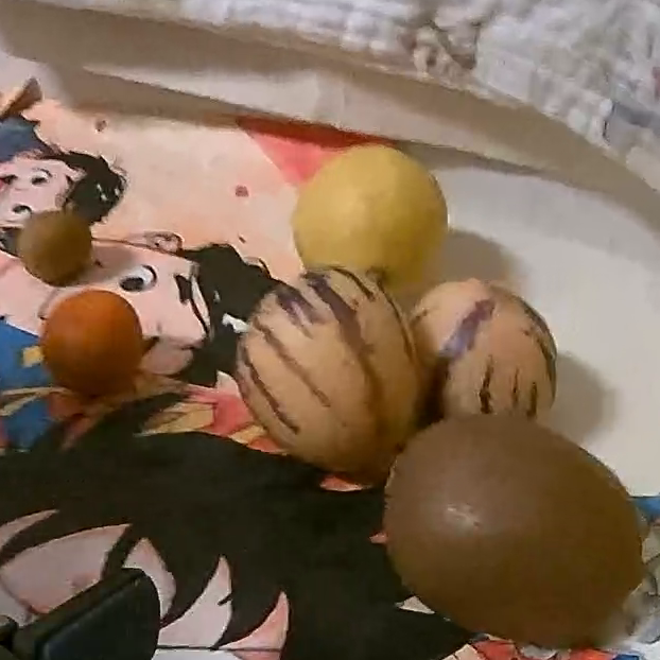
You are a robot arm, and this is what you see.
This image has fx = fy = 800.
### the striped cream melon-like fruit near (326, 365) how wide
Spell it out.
five centimetres

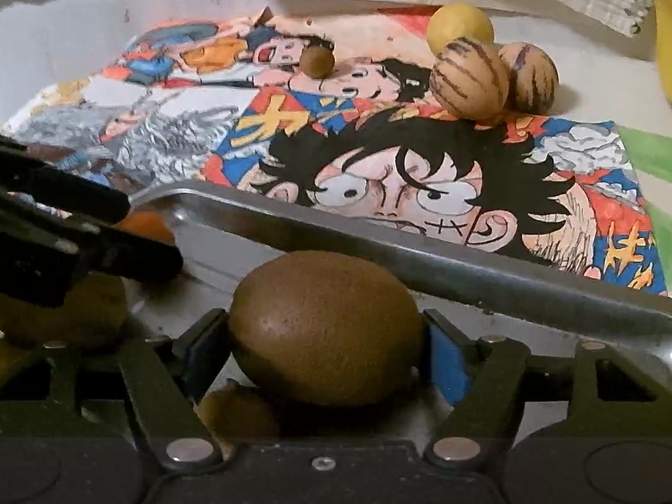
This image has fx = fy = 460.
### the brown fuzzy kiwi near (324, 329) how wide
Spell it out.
five centimetres

